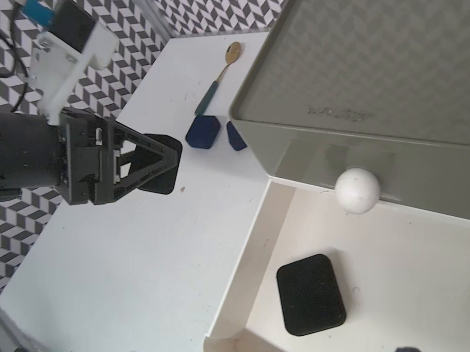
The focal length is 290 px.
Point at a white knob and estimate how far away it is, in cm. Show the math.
Location: (357, 185)
Edge pixels: (341, 174), (373, 206)
Size in pixels = √((373 − 341)² + (206 − 174)²) = 45 px
Physical size ≈ 2.7 cm
Depth = focal length × physical size / size in pixels = 290 × 2.7 / 45 = 17.4 cm
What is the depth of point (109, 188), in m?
0.246
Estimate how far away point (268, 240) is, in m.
0.302
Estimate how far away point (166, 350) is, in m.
0.389
